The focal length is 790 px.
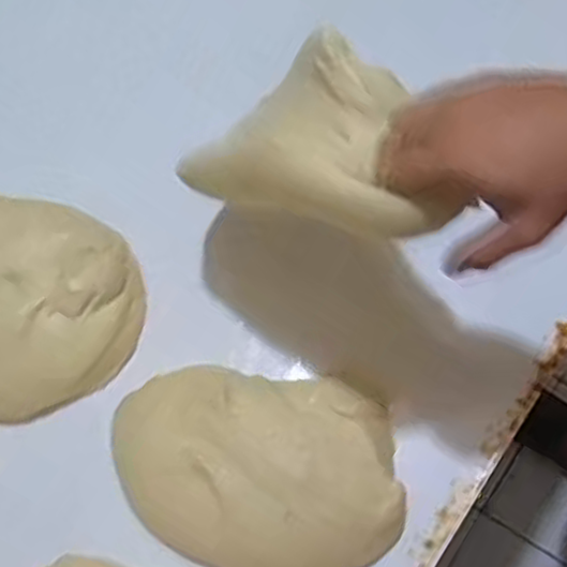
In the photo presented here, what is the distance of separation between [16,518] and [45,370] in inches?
16.76

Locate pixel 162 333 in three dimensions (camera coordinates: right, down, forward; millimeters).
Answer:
(-172, 76, 1145)

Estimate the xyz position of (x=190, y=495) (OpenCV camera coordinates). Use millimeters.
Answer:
(-77, 178, 645)

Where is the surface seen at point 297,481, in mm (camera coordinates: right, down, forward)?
(11, 162, 626)

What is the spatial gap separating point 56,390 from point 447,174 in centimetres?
42.0

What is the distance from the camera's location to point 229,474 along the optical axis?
2.091 ft

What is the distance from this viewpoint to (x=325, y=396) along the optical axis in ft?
2.132

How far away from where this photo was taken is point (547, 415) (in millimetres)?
1410

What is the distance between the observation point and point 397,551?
26.11 inches

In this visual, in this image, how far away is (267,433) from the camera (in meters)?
0.640

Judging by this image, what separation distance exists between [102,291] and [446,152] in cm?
37.5

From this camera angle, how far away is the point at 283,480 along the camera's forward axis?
0.628m

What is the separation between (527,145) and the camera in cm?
43.4

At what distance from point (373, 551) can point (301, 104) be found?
35.2 cm

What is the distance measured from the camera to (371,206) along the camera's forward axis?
0.481 meters

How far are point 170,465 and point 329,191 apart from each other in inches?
11.56

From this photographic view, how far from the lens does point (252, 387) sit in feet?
2.179
